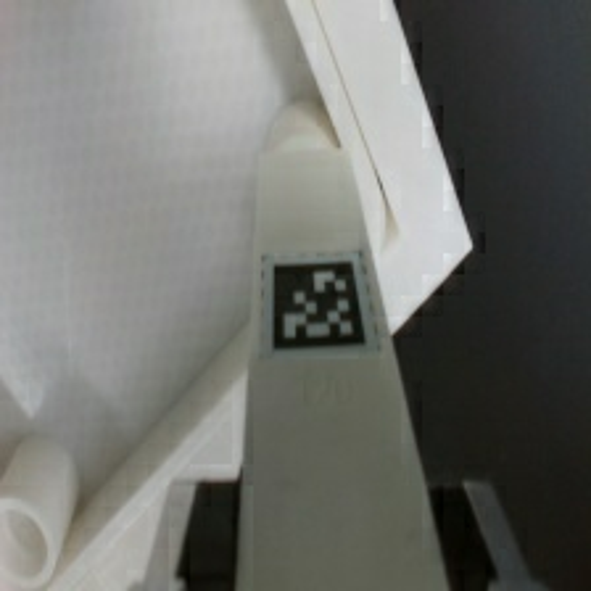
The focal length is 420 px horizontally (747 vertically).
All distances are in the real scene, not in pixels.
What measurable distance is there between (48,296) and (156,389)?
2.07 inches

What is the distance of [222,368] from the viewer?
0.188m

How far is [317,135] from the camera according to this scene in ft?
0.492

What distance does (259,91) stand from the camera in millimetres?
166

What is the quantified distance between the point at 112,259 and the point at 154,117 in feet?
0.142

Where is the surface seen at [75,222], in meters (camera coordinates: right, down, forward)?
(-0.096, -0.016, 0.180)

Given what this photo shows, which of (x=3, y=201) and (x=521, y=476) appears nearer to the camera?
(x=3, y=201)

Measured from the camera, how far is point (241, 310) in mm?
193

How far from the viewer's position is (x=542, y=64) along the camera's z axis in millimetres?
167

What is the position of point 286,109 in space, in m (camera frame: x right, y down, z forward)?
(-0.005, -0.040, 0.165)

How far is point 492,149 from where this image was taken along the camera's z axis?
0.176m

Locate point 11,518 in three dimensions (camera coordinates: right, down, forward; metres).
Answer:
(-0.139, 0.062, 0.201)

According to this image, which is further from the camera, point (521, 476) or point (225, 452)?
point (521, 476)

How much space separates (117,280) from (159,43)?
0.064 meters

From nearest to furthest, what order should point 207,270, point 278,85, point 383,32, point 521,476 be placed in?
point 383,32
point 278,85
point 207,270
point 521,476

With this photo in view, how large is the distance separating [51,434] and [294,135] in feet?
0.503

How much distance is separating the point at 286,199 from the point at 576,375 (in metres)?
0.175

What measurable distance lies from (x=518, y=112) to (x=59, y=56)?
0.600ft

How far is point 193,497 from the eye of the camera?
0.271 ft

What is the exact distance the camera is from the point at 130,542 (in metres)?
0.197

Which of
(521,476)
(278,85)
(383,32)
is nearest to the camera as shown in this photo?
(383,32)

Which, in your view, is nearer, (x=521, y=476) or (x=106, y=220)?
(x=106, y=220)

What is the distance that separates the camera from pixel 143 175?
0.174 m
